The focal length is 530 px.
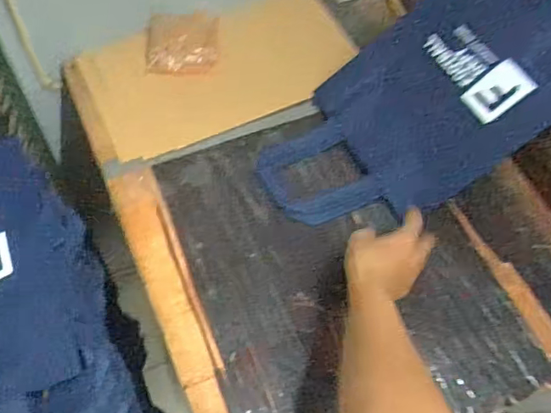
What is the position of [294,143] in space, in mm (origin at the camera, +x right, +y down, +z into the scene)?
(23, -86, 763)

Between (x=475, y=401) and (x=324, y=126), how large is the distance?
40.3cm

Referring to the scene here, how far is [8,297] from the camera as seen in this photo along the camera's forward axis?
1.880 feet

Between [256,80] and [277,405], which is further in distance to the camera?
[256,80]

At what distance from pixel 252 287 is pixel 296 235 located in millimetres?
99

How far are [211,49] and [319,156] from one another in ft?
0.748

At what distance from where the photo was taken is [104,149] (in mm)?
719

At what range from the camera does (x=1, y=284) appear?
22.74 inches

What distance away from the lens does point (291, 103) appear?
2.578 ft

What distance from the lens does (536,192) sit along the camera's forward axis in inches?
29.25

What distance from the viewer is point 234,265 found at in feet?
2.178

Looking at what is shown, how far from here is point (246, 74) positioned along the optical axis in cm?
80.5

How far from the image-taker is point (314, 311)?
2.070 ft

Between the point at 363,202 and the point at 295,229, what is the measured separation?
0.100 meters

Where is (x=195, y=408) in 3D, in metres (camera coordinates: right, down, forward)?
(-0.090, 0.227, 0.568)

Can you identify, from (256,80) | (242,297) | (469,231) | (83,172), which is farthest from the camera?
(83,172)

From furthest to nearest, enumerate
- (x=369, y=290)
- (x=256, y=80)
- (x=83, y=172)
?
(x=83, y=172), (x=256, y=80), (x=369, y=290)

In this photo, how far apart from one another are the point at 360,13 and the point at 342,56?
15.8 centimetres

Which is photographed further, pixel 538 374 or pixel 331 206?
pixel 331 206

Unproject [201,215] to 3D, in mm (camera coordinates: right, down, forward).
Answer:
(-99, 13, 695)

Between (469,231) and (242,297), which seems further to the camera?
(469,231)

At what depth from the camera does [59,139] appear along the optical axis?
0.891m

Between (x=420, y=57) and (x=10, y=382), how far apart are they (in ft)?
2.122
